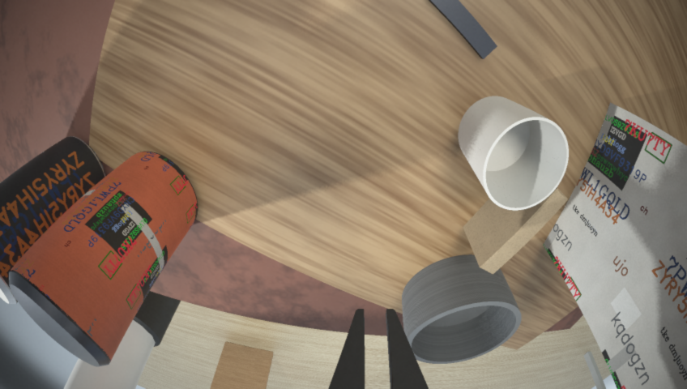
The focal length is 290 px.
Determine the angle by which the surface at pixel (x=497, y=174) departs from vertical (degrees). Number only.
4

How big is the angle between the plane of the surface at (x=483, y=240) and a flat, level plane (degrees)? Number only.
90

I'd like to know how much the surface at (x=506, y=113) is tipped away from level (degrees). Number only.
88

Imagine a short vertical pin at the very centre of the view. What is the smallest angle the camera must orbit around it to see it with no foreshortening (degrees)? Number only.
58

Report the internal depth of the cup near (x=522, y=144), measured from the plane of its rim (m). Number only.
0.035

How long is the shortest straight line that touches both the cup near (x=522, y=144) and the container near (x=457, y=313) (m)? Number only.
0.068

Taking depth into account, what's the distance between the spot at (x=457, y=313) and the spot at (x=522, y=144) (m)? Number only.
0.151

